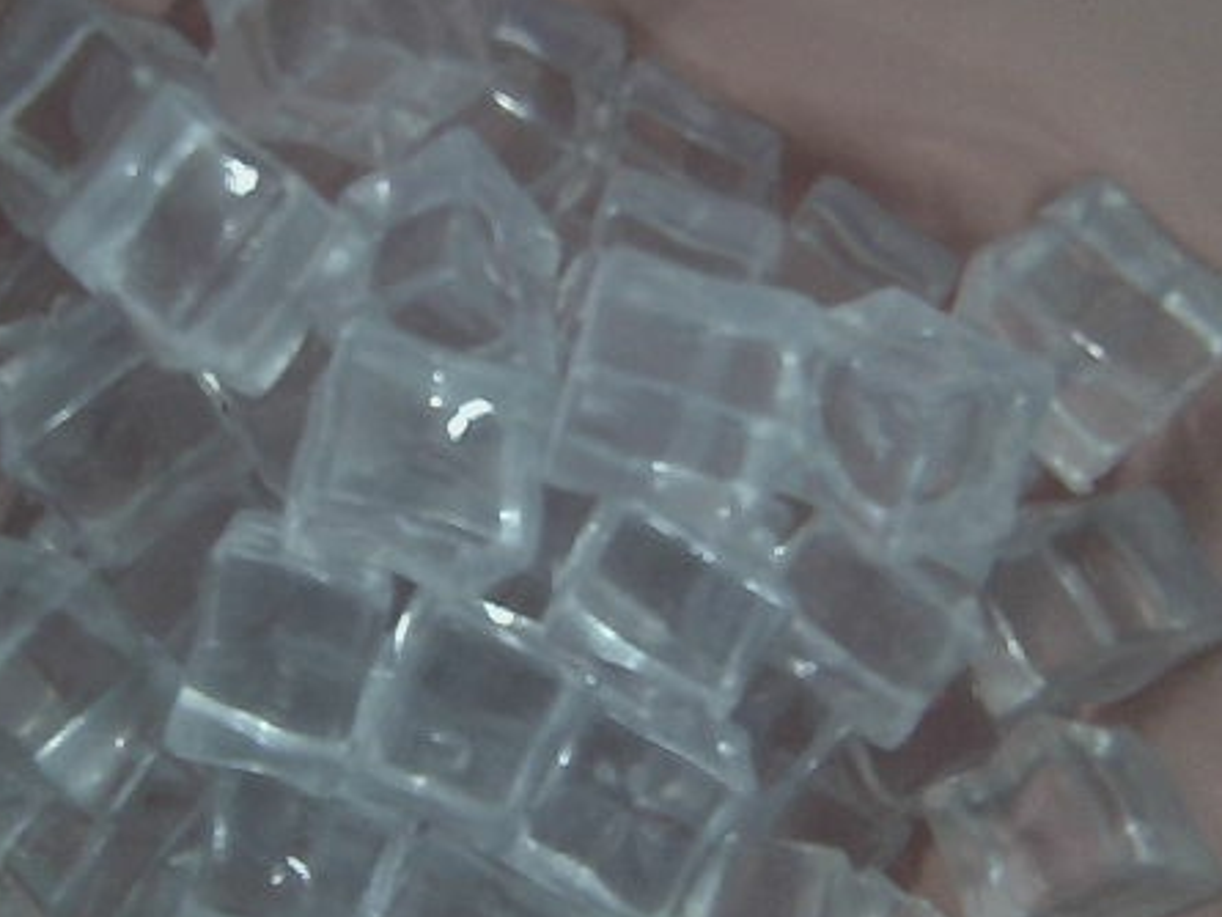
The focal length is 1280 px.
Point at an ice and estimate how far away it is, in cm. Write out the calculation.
Pixel: (1094, 292)
Opposite edges: (1005, 236), (1176, 407)
Apparent size = sqrt((1176 - 1005)**2 + (407 - 236)**2) = 242 px
Real size ~ 2.6 cm
Distance from the camera = focal length * real size / apparent size = 1280 * 2.6 / 242 = 13.8 cm
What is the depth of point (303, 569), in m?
0.137
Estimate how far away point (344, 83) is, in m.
0.136
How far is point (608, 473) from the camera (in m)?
0.136
